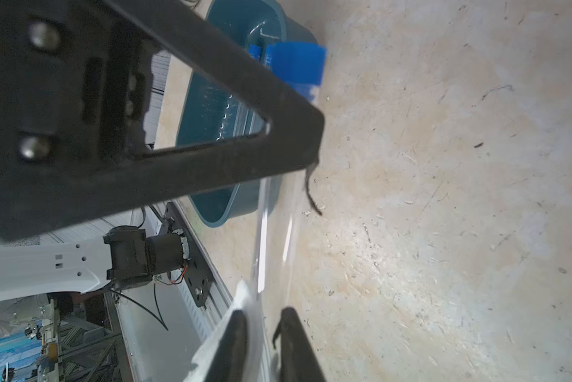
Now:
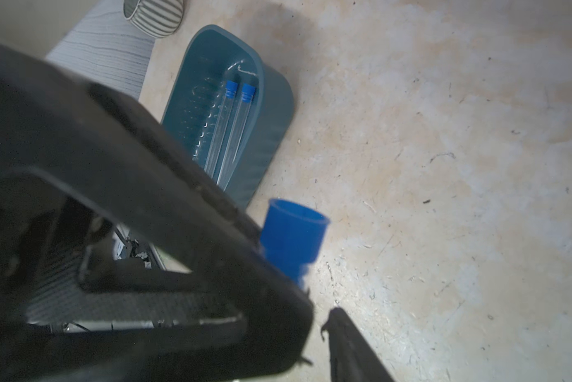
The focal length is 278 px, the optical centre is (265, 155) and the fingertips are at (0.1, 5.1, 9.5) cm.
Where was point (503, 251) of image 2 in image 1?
out of view
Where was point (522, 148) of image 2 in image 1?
out of view
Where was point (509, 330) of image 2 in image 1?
out of view
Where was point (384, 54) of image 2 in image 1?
out of view
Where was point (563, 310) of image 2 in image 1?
out of view
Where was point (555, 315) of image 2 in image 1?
out of view
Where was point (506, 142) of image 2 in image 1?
out of view
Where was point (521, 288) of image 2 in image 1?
out of view
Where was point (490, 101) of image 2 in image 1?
[560, 15]
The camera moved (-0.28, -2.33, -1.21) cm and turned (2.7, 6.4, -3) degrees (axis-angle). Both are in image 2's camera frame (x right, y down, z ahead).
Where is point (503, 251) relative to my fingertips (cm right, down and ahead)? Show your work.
In image 1: out of view, so can't triangulate
Depth by eye ~ 18.1 cm
Right of the camera ~ 15.5 cm
Down from the camera ~ 5.8 cm
From the fingertips = (right, down, depth) - fingertips = (15.5, 5.8, 18.1) - (0.1, 5.1, 9.5) = (15.4, 0.7, 8.6) cm
If I closed now, would that point be between the fingertips? no
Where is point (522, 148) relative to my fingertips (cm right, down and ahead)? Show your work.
In image 1: out of view, so can't triangulate
Depth by eye ~ 17.8 cm
Right of the camera = (x - centre x) * depth / focal length = (522 - 265) * 17.8 / 278 = 16.5 cm
Down from the camera = (y - centre y) * depth / focal length = (148 - 155) * 17.8 / 278 = -0.4 cm
From the fingertips = (right, down, depth) - fingertips = (16.5, -0.4, 17.8) - (0.1, 5.1, 9.5) = (16.4, -5.5, 8.3) cm
If I closed now, would that point be between the fingertips? no
